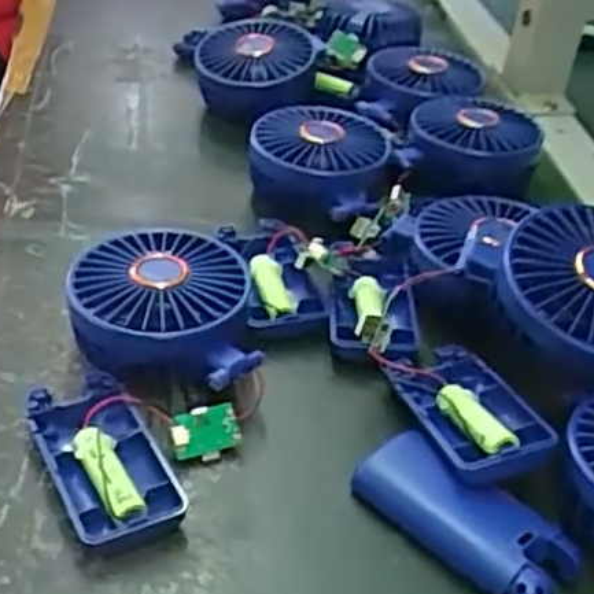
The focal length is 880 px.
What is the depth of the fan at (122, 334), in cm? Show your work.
Edge pixels: (192, 231), (92, 548)
True size ≈ 15.7 cm
Apparent size = sqrt((192 - 92)^2 + (548 - 231)^2) = 332 px
Depth = focal length * true size / apparent size = 880 * 15.7 / 332 = 41.6 cm
